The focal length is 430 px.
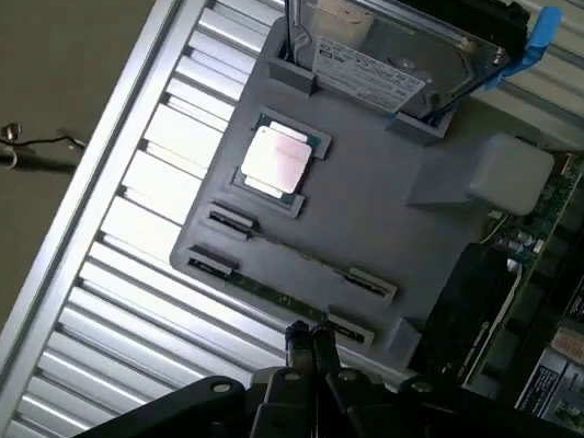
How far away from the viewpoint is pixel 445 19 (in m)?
0.173

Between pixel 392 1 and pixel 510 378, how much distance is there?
278 millimetres

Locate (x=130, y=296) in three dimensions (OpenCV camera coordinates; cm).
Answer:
(-12.6, 6.0, 33.1)

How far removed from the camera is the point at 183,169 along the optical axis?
331 millimetres

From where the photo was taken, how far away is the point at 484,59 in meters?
0.184

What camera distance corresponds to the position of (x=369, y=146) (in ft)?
1.047

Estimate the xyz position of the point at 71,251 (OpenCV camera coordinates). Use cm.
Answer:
(-17.3, 2.5, 33.0)

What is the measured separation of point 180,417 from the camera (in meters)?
0.089

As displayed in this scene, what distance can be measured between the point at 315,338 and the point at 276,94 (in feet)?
0.715

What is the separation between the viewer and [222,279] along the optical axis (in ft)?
0.969

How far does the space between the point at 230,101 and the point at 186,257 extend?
0.124 m

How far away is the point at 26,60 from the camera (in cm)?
112.9

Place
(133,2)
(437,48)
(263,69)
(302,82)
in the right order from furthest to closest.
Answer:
(133,2)
(263,69)
(302,82)
(437,48)

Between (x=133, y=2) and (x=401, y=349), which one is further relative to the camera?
(x=133, y=2)

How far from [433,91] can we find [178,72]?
19.5 cm

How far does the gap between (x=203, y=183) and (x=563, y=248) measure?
0.894 feet

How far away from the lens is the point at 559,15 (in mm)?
161

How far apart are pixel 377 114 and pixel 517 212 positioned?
15.6 cm

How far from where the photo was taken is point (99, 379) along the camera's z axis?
332mm

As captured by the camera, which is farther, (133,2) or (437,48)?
(133,2)

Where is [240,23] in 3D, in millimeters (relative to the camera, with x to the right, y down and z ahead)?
(-40, -150, 330)

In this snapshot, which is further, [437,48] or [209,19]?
[209,19]

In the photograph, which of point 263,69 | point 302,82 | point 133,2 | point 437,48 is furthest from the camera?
point 133,2
